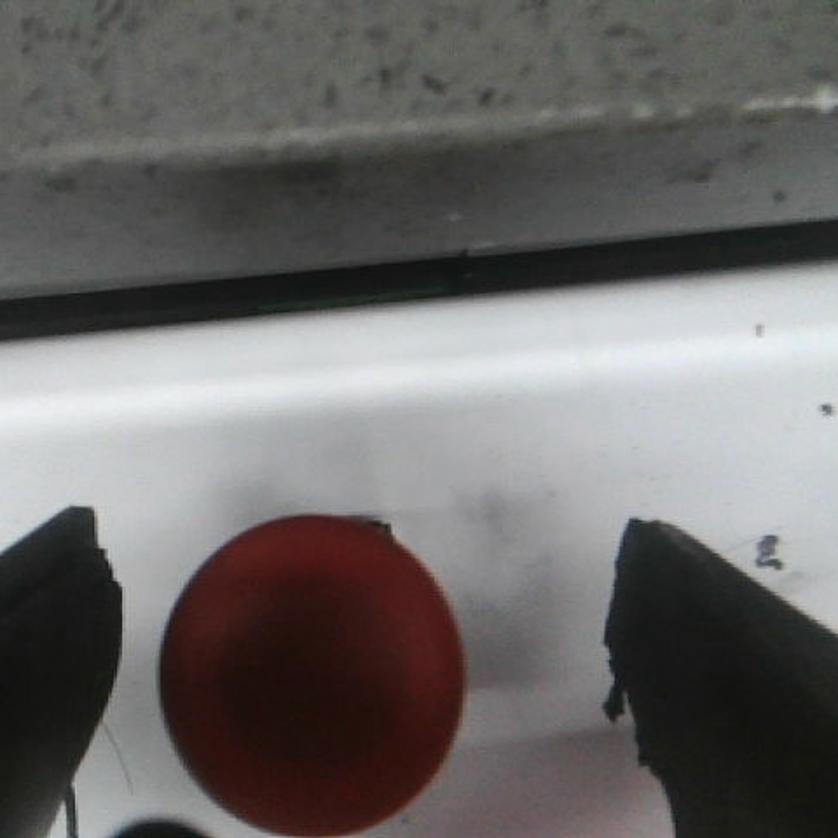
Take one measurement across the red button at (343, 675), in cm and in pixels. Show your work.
True size ≈ 3.9 cm
Edge pixels: (161, 675), (463, 675)
Apparent size = 463 − 161 = 302 px
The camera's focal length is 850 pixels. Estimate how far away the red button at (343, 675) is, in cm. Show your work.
Distance = focal length × true size ÷ apparent size = 850 × 3.9 ÷ 302 = 11.0 cm
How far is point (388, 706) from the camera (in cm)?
10.7
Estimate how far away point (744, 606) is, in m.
0.085
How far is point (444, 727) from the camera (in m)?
0.109
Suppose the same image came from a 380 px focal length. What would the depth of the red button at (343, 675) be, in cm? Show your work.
Distance = focal length × true size ÷ apparent size = 380 × 3.9 ÷ 302 = 4.9 cm
